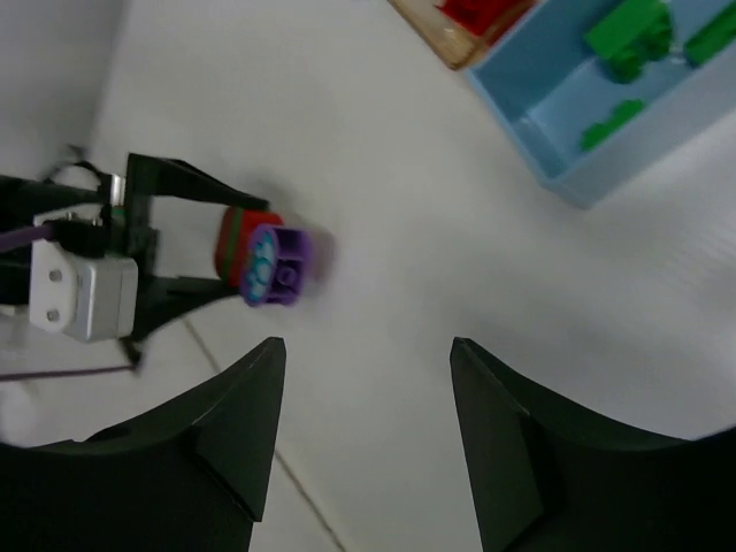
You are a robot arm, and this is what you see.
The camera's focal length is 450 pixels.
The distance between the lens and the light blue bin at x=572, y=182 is 20.4 centimeters.
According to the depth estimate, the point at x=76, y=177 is 71.3 centimeters from the camera.
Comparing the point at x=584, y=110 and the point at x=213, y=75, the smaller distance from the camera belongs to the point at x=584, y=110.
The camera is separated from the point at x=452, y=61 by 23.9 centimeters.
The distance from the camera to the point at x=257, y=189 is 43.6 centimeters.
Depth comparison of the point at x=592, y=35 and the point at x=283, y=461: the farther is the point at x=283, y=461.
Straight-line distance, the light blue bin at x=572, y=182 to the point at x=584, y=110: 7.6 centimeters.
